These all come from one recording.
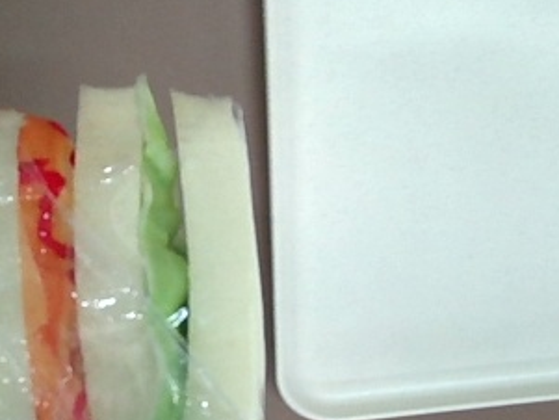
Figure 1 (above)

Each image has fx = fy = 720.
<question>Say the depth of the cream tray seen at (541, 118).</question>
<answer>0.329 m</answer>
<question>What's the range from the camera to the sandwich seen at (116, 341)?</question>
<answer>0.113 m</answer>
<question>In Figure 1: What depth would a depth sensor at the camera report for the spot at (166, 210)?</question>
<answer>0.128 m</answer>
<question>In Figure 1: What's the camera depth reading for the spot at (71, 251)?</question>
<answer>0.119 m</answer>
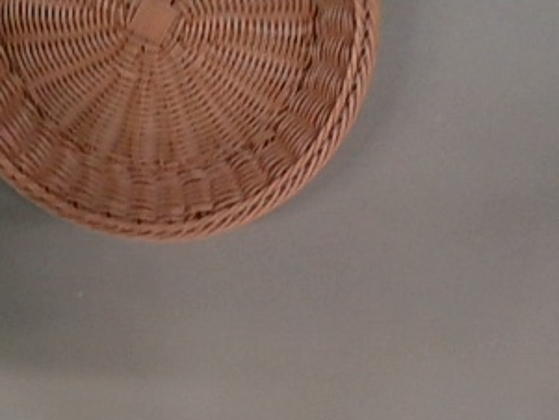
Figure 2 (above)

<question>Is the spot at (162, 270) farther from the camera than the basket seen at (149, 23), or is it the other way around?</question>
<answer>the spot at (162, 270)</answer>
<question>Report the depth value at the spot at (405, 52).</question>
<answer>0.532 m</answer>
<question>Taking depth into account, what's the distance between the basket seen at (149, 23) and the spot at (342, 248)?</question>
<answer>0.227 m</answer>
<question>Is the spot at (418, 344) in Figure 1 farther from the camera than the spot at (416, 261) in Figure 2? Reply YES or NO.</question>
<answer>NO</answer>
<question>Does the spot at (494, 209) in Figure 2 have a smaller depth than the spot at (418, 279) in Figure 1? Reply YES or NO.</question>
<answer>NO</answer>
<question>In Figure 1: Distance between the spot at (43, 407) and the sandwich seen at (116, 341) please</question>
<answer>0.015 m</answer>
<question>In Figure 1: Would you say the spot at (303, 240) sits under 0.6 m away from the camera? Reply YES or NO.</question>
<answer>YES</answer>
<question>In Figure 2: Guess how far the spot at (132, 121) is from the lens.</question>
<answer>0.532 m</answer>
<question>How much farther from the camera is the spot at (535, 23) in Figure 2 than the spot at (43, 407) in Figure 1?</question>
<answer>0.420 m</answer>
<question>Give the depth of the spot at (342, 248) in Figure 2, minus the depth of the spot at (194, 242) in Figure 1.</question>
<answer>0.465 m</answer>
